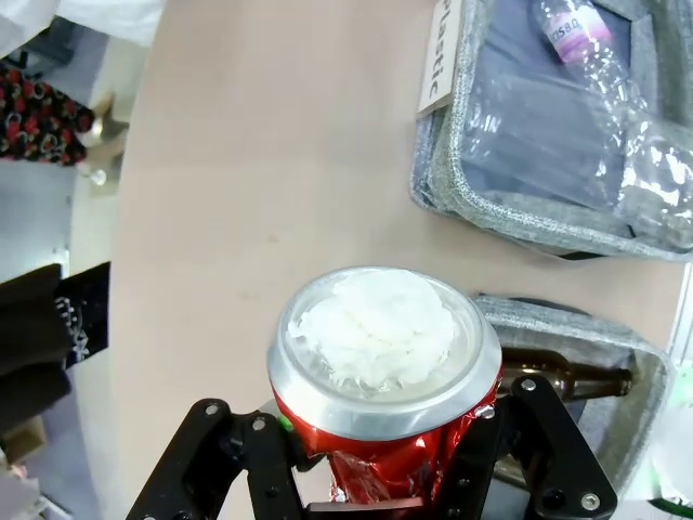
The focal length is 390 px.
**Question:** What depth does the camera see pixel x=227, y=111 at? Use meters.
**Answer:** 0.346 m.

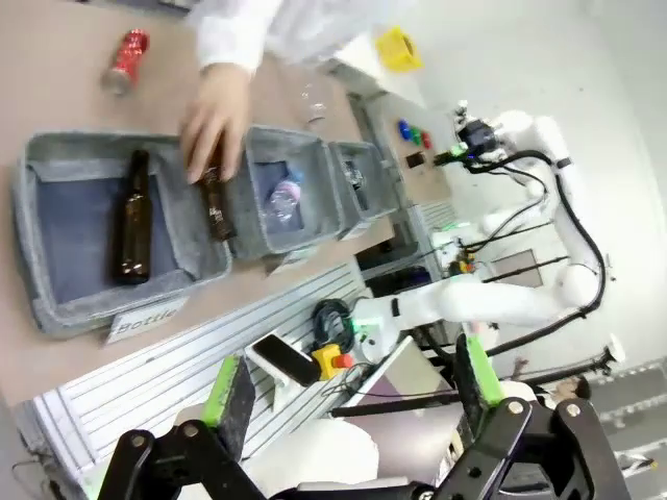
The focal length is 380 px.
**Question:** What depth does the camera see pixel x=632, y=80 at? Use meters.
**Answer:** 2.112 m.

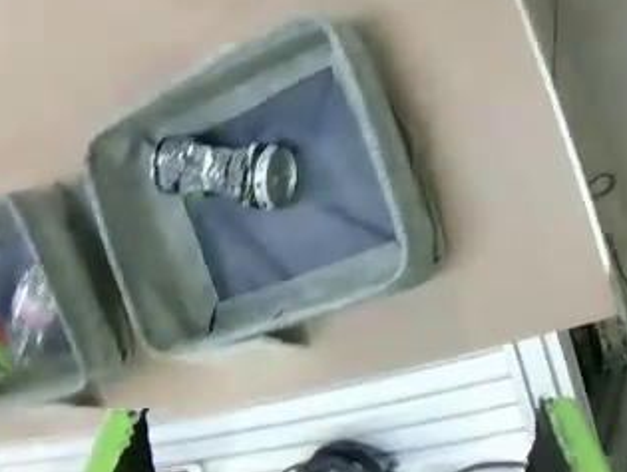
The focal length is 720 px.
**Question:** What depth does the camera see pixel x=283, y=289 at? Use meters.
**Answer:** 0.664 m.

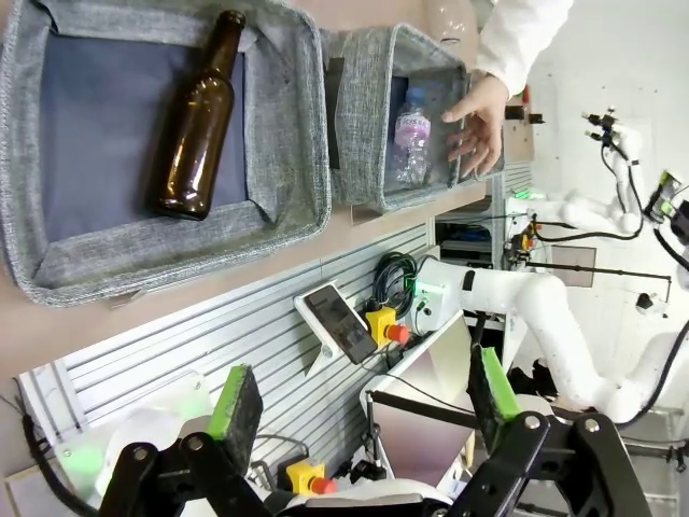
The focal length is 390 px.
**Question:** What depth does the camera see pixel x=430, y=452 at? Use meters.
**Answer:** 0.919 m.

